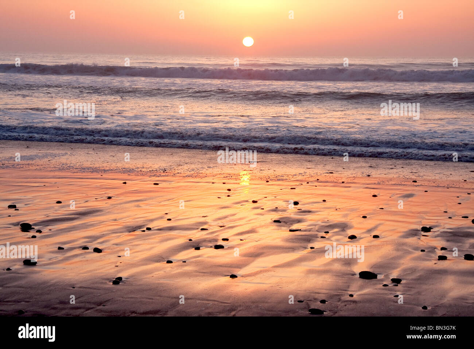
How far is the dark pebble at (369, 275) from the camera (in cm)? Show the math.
Edge pixels: (358, 275), (377, 275)
Physical size ≈ 18.4 cm
Size in pixels = 377 - 358 = 19 px
Focal length ≈ 430 px
Depth = focal length * physical size / size in pixels = 430 * 18.4 / 19 = 416.4 cm
